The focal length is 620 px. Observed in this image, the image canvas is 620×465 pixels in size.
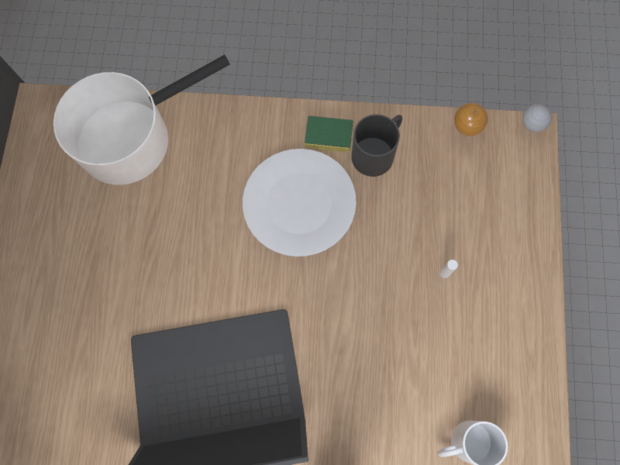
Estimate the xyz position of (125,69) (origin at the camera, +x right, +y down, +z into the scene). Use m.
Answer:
(-0.698, -0.619, 2.334)

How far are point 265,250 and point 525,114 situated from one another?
0.602 m

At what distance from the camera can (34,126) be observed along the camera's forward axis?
132.7cm

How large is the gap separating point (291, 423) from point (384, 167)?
52.6 cm

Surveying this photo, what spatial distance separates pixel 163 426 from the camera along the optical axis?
44.82 inches

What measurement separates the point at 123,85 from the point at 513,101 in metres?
1.515

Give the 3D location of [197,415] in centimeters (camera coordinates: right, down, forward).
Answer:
(-20.9, 34.0, 114.1)

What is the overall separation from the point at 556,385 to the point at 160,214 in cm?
84.3

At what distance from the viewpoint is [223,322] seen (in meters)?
1.189

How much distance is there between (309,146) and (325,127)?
5.1cm

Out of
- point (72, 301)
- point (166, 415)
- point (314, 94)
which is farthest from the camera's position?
point (314, 94)

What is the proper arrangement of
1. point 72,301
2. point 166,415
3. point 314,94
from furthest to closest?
1. point 314,94
2. point 72,301
3. point 166,415

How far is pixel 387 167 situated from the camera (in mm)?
1248

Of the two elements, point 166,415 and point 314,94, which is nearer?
point 166,415

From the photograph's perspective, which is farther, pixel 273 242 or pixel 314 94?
pixel 314 94

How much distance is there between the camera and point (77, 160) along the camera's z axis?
1178mm

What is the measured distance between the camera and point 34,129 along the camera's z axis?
4.347 ft

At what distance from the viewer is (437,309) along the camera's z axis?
119.8 cm

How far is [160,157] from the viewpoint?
128.6cm

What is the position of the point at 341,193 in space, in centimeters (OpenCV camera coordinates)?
(6.4, -8.0, 125.8)

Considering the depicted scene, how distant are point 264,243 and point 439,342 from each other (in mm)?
390

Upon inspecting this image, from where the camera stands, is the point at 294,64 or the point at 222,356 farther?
the point at 294,64

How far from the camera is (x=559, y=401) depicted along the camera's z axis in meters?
1.146
